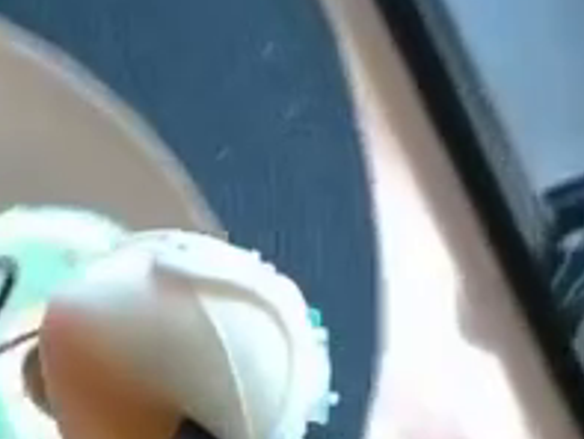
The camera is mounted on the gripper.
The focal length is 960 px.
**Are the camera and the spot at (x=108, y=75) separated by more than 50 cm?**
Nope.

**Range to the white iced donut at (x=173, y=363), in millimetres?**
103 mm.

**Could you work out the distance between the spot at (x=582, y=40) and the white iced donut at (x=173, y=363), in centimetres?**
235.1 cm.

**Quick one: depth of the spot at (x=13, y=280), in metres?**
0.208 m.

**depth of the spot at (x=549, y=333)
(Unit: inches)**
16.1 in.

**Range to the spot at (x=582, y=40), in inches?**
91.4 in.

